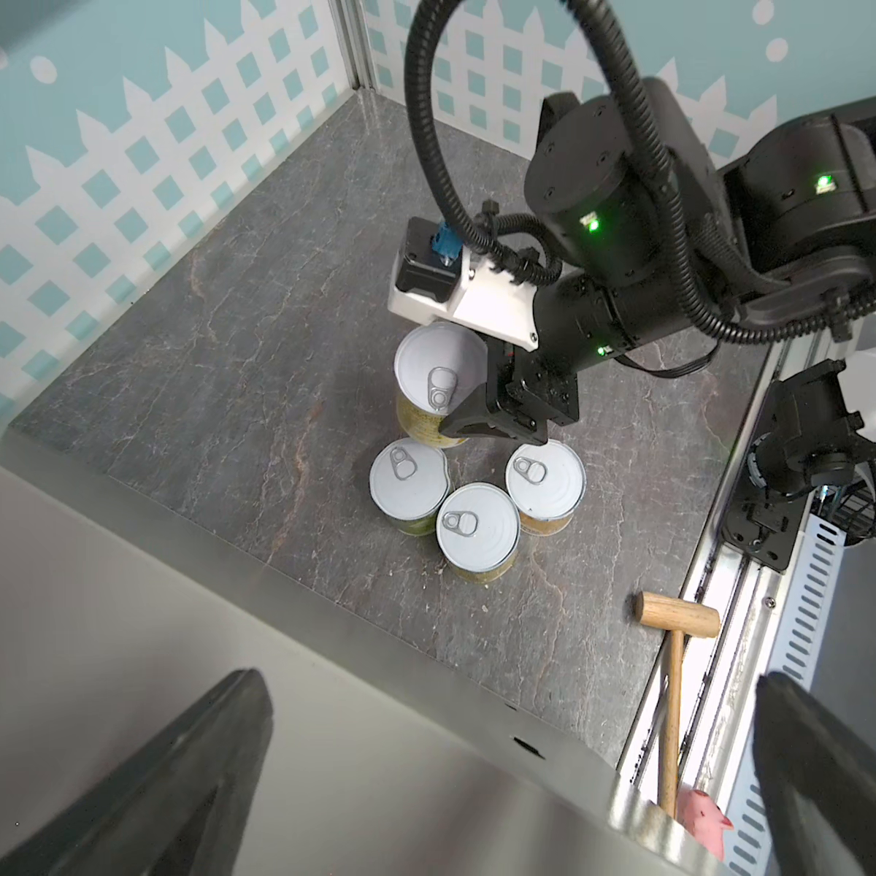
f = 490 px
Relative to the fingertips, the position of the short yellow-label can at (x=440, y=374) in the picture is higher.
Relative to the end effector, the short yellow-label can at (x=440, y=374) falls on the left.
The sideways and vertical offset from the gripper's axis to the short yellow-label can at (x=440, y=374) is 4.5 centimeters left and 4.7 centimeters down.
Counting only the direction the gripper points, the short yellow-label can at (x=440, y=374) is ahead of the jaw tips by 28.3 centimeters.
